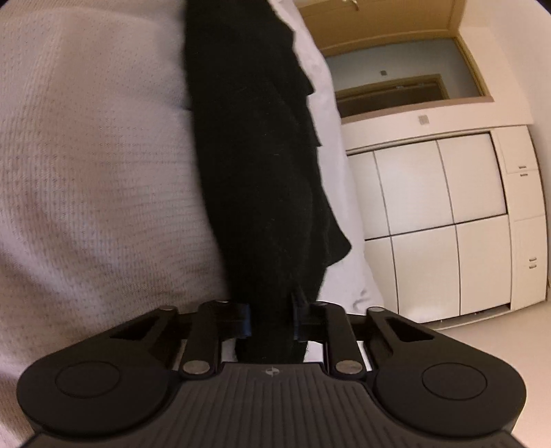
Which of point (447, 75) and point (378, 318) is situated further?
point (447, 75)

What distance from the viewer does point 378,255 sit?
2123 millimetres

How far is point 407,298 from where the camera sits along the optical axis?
6.613 ft

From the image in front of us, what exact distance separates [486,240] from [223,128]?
249.8 cm

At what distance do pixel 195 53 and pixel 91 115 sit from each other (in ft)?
0.302

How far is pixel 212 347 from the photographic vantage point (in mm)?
67

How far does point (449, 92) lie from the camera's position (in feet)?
6.076

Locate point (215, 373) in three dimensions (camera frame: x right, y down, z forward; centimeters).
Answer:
(-1.6, 3.4, 5.8)

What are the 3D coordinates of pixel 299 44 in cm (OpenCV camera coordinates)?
(5.8, -52.2, 54.9)

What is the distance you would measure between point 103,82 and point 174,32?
7.8cm

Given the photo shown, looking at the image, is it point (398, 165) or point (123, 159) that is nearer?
point (123, 159)

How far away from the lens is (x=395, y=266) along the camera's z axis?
2.068 meters

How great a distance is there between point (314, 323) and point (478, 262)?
8.089 feet

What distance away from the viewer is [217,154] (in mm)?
137

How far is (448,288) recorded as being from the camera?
6.191 ft

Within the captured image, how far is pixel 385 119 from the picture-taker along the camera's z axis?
6.558ft

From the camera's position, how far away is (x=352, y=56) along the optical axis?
2181mm

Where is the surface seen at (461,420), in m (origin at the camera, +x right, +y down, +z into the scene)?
(0.039, 0.039, 0.033)

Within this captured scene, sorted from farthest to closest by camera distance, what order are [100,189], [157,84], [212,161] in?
[212,161]
[157,84]
[100,189]

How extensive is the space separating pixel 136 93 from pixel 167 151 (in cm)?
3.4

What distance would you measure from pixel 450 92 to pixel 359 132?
3.789ft

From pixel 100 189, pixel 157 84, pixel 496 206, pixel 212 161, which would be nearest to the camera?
pixel 100 189

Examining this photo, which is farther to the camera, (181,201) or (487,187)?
(487,187)
